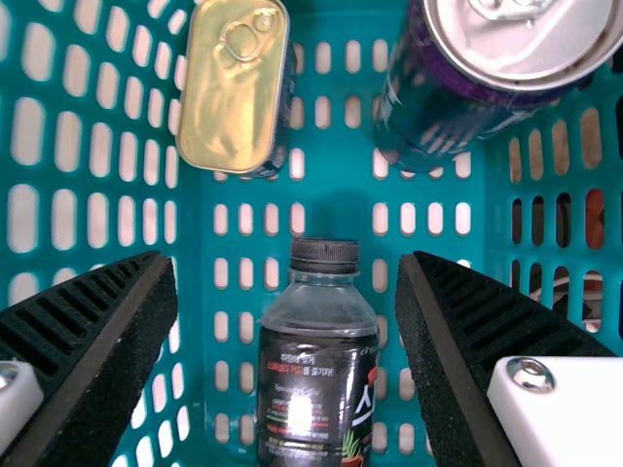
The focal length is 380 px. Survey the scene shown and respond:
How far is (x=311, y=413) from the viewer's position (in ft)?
0.62

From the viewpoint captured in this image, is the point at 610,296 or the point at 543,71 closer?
the point at 543,71

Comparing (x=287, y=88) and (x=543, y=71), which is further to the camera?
(x=287, y=88)

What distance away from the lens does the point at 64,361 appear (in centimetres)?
7.3

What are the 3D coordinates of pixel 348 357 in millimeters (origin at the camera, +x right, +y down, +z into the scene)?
(19, 64, 188)

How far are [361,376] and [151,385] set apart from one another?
12.0 cm

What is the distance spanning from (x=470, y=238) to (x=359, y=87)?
0.12m

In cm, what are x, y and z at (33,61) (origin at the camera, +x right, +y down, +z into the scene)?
(-10.8, -6.5, 14.6)

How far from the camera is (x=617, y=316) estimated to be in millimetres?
145

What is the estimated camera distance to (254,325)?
0.866 ft

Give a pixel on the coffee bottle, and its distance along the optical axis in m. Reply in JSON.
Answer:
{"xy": [315, 389], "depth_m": 0.188}

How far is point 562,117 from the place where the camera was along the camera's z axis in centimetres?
17.3

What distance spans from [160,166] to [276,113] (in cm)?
7.6

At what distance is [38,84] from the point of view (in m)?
0.15

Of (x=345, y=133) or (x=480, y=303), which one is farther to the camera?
(x=345, y=133)

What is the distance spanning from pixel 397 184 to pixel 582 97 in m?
0.11

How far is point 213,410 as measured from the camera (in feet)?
0.88

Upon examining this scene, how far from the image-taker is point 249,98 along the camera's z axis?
0.695 ft
